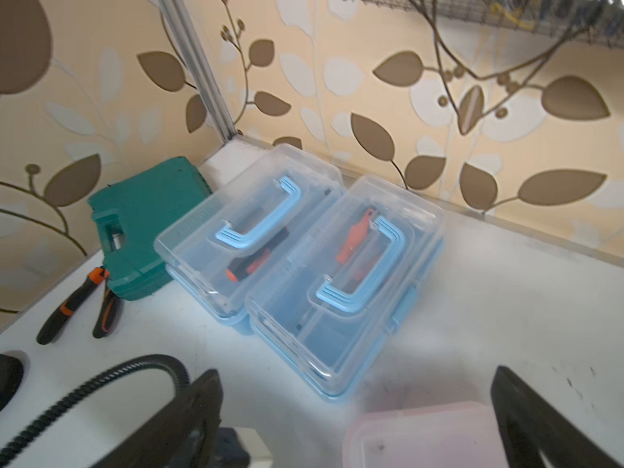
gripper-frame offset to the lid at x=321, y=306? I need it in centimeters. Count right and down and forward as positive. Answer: (-3.1, 11.8, 17.9)
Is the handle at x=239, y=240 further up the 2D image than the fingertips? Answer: Yes.
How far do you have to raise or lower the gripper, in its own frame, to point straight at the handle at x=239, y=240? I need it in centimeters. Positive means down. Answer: 8.0
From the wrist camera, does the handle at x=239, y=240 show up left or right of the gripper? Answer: left
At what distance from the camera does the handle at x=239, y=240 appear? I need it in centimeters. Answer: 36.3
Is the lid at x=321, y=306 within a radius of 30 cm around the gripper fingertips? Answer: Yes.
